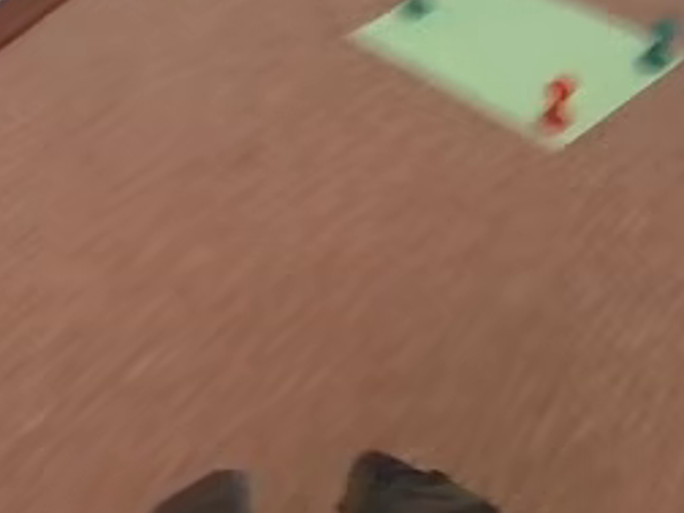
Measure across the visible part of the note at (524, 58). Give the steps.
Real size ≈ 8.0 cm
Edges: (378, 19), (643, 91)
Size in the image = sqrt((643 - 378)^2 + (91 - 19)^2) = 275 px
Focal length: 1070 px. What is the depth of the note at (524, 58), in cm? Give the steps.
Depth = focal length * real size / size in the image = 1070 * 8.0 / 275 = 31.1 cm
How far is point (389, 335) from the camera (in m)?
0.238
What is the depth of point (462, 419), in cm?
22.1
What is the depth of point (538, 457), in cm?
21.4
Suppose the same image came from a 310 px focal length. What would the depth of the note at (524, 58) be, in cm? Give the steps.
Depth = focal length * real size / size in the image = 310 * 8.0 / 275 = 9.0 cm
